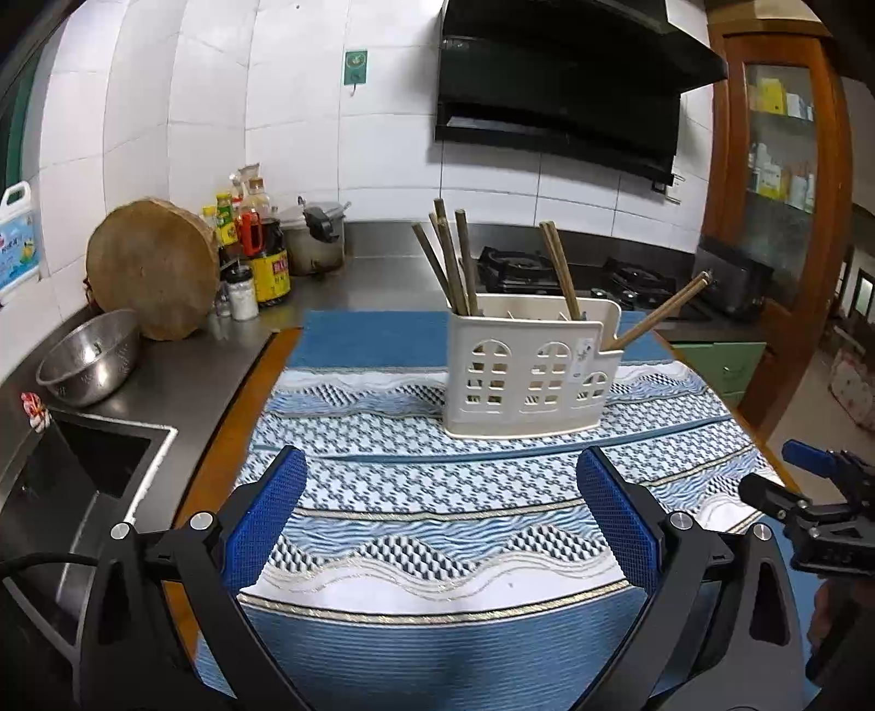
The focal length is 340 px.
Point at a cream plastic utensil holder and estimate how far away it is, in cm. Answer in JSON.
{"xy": [530, 371], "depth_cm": 31.9}
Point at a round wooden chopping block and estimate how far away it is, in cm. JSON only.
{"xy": [165, 240], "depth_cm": 44.0}
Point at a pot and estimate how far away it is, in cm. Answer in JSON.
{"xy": [311, 226], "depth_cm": 74.7}
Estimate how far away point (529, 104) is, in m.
0.788
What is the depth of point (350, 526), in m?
0.261
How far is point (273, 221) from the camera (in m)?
0.638
